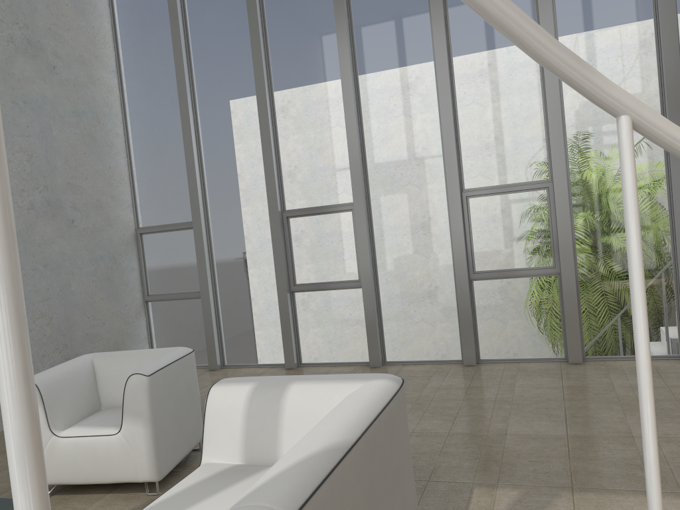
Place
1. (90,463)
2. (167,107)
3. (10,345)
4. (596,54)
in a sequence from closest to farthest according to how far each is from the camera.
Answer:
(10,345) → (90,463) → (596,54) → (167,107)

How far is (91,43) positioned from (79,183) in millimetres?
1557

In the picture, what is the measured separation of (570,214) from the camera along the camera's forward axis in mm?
5072

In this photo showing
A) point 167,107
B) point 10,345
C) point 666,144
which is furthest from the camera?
point 167,107

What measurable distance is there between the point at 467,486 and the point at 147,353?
7.09 feet

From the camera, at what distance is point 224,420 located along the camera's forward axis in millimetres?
2711

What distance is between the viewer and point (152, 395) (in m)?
3.27

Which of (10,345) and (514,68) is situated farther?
(514,68)

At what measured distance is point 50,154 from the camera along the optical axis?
5.60 metres

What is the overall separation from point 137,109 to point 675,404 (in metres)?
5.84

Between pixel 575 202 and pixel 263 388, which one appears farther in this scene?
pixel 575 202

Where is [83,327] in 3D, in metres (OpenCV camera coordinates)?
(-2.53, 0.71, 5.81)

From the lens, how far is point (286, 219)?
6.05 meters

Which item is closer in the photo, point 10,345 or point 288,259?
point 10,345

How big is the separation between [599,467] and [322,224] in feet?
11.7

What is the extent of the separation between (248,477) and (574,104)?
4.22m

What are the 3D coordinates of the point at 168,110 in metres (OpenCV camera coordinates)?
(-1.88, -1.58, 6.45)

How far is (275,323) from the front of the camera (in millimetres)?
6210

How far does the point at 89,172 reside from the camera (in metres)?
6.05

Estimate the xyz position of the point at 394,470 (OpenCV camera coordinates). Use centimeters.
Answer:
(22, 85, 232)

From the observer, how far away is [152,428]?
10.7 ft

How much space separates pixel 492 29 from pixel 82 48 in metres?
4.12

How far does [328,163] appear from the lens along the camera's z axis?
5882mm
